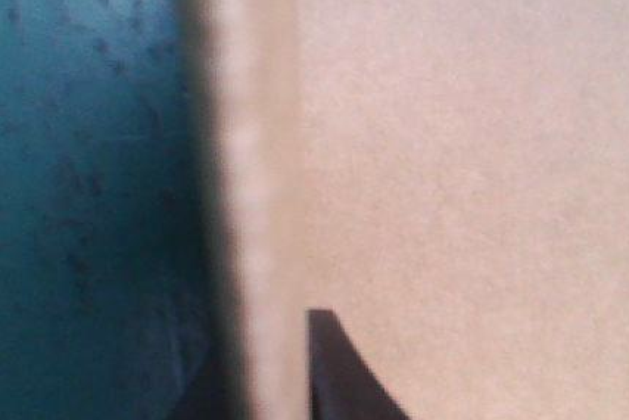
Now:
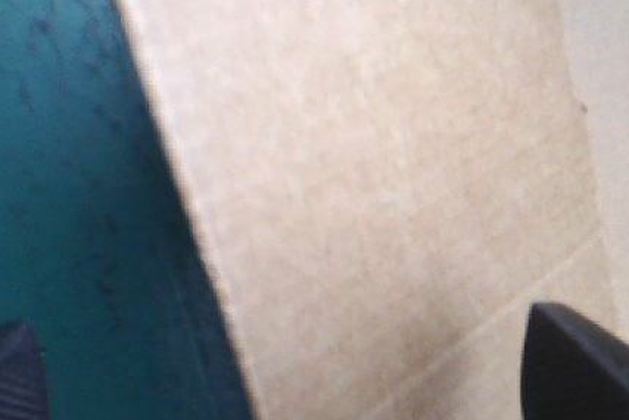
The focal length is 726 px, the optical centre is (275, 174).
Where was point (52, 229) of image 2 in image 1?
[23, 182]
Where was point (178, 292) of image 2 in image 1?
[164, 279]
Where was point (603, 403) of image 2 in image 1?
on the gripper
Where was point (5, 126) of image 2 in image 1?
out of view
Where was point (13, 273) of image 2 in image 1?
out of view
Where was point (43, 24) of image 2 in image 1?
out of view
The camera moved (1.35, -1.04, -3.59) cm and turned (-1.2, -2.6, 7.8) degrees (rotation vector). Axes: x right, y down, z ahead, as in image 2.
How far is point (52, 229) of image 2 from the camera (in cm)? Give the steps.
Match in image 1: (23, 182)
Lens distortion: small
With the camera's turn undone = (23, 182) rotated by (1.2, 2.6, -7.8) degrees = (62, 198)
Shift in y = 198 - 229 = -31 px
Pixels from centre = 198 - 174 = 24 px
Depth = (focal length · move down - pixels from centre · move ahead) / shift = (726 · (-1.04) - 24 · (-3.59)) / (-31) = (-755.04 - (-86.16)) / (-31) = -668.88 / (-31) = 21.6 cm
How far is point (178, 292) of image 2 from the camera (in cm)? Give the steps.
Match in image 1: (164, 279)
Lens distortion: small
With the camera's turn undone = (164, 279) rotated by (1.2, 2.6, -7.8) degrees = (212, 275)
Shift in x = 212 - 178 = 34 px
Pixels from centre = 212 - 275 = -63 px
Depth = (focal length · move right - pixels from centre · move ahead) / shift = (726 · 1.35 - (-63) · (-3.59)) / 34 = (980.1 - 226.17) / 34 = 753.93 / 34 = 22.2 cm
